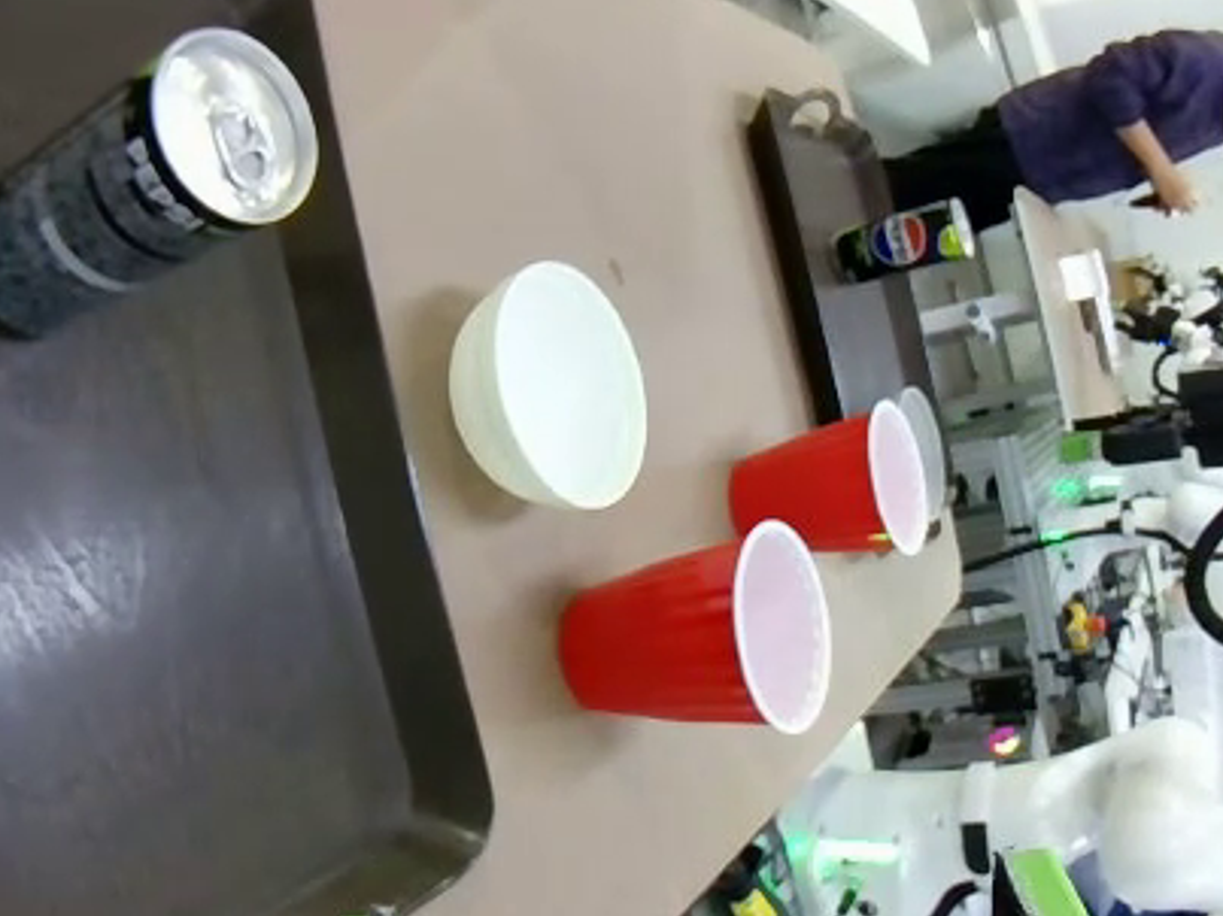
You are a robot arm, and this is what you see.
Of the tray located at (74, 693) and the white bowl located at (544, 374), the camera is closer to the tray.
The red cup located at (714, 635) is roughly 74 mm across.
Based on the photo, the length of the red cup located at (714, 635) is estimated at 131 mm.
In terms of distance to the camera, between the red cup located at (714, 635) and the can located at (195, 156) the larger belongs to the red cup.
